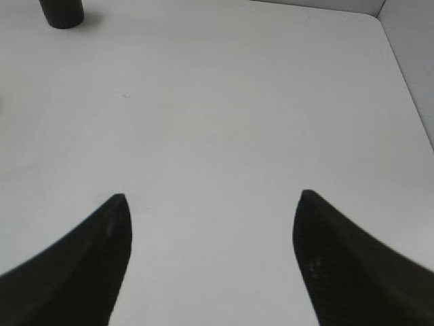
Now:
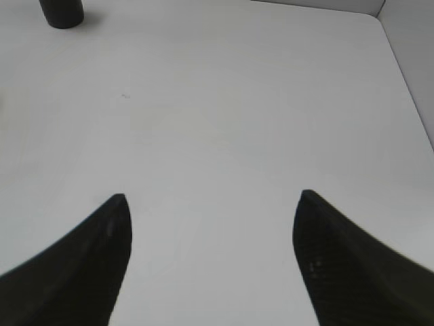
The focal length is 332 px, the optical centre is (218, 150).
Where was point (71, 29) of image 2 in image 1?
[71, 29]
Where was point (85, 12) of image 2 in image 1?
[85, 12]
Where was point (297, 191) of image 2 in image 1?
[296, 192]
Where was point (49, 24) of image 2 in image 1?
[49, 24]
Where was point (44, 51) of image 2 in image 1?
[44, 51]
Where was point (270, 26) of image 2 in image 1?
[270, 26]
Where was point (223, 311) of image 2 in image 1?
[223, 311]
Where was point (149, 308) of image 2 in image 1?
[149, 307]
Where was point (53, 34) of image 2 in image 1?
[53, 34]
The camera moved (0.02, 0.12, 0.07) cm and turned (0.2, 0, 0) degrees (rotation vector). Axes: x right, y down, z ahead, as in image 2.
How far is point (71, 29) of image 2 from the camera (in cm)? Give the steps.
Same point in image 1: (71, 29)
Lens distortion: small
Without the rotation = (71, 29) rotated by (-0.2, 0, 0) degrees = (71, 30)
Parallax in y = 30 − 29 = 1 px, too small to triangulate
Depth ≈ 50.6 cm
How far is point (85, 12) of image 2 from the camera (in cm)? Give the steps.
Same point in image 1: (85, 12)
Lens distortion: small
Without the rotation = (85, 12) rotated by (-0.2, 0, 0) degrees = (85, 13)
Parallax in y = 13 − 12 = 1 px, too small to triangulate
Depth ≈ 53.4 cm
